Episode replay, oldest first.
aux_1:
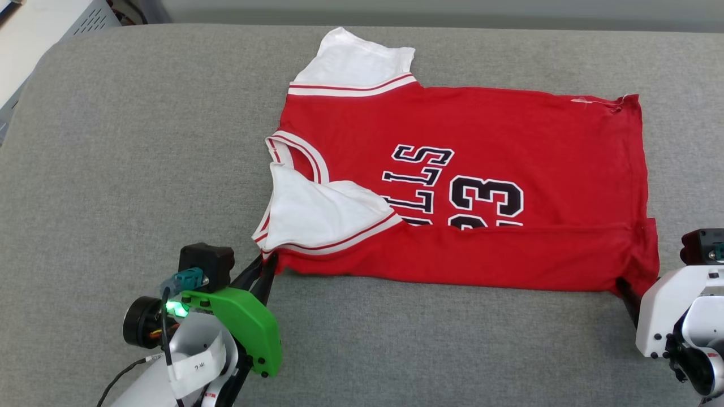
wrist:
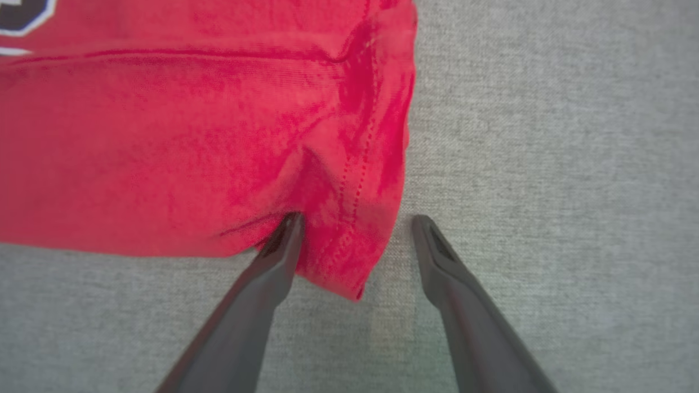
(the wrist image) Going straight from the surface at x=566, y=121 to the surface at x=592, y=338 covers 0.077 meters.
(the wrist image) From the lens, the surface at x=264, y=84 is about 0.096 meters away.
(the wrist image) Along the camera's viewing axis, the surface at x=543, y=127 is 0.096 meters out.
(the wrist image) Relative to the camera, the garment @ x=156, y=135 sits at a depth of 0.096 meters.
